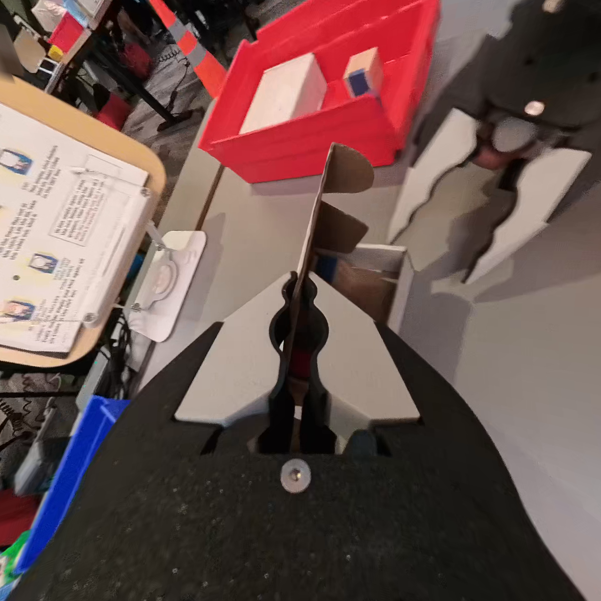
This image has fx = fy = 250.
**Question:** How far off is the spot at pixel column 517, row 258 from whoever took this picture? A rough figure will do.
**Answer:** About 22 cm

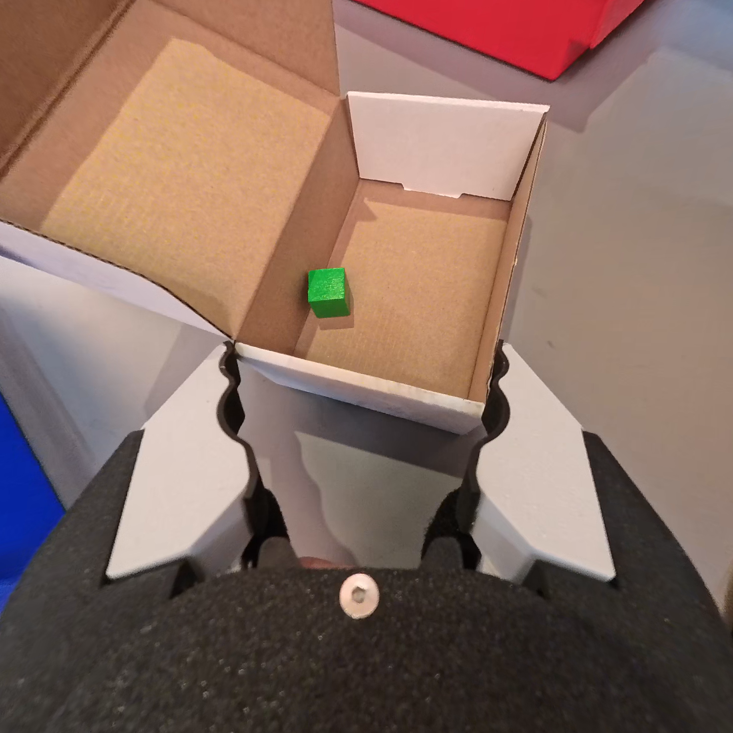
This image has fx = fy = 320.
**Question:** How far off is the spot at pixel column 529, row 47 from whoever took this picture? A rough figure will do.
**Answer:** About 22 cm

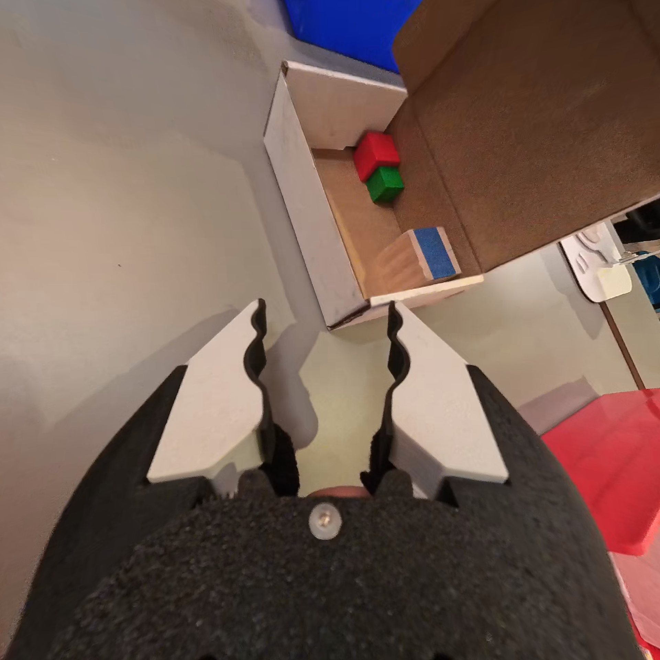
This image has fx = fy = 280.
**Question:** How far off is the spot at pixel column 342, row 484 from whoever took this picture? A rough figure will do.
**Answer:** About 17 cm

